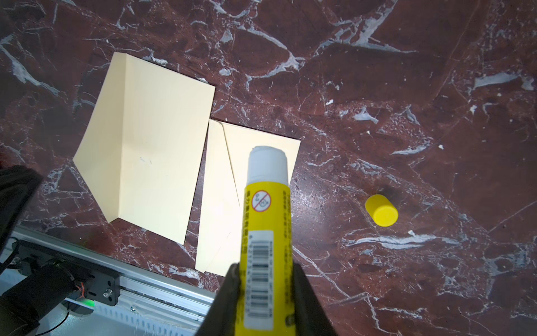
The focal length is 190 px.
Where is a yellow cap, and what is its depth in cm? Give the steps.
Location: (381, 209)
Endpoints: (372, 218), (390, 202)
Span in pixels = sqrt((390 - 372)^2 + (218 - 202)^2) = 24 px
Real span: about 2.5 cm
Distance = focal length * real span / span in pixels = 190 * 2.5 / 24 = 19.8 cm
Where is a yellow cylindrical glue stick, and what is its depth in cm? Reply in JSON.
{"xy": [265, 305], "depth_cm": 7.0}
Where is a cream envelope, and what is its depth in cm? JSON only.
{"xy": [232, 140], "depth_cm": 22.9}
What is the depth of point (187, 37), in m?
0.20
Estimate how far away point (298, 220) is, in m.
0.25
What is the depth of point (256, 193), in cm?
9.1
